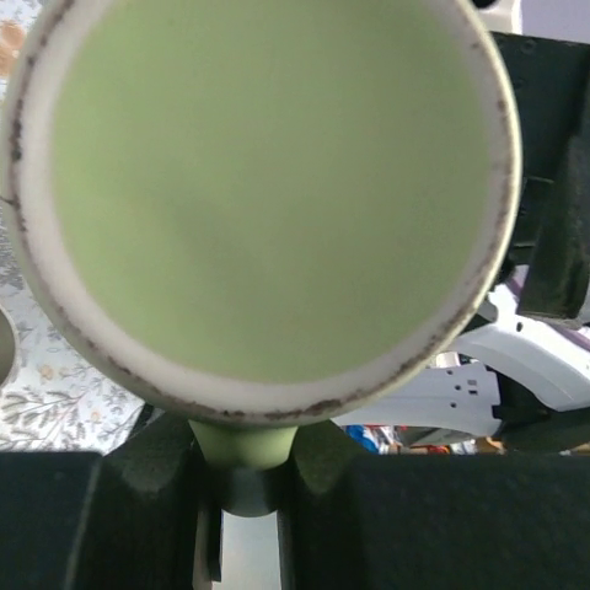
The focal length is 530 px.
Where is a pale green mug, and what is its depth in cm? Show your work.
Position in the image: (262, 148)
Edge pixels: (11, 234), (509, 234)
Apparent size = 509 - 11 = 498 px
Real size ≈ 5.5 cm
Distance from the camera = focal length × real size / apparent size = 530 × 5.5 / 498 = 5.9 cm
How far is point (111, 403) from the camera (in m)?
0.54
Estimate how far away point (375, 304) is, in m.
0.06
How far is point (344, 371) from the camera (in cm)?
6.3
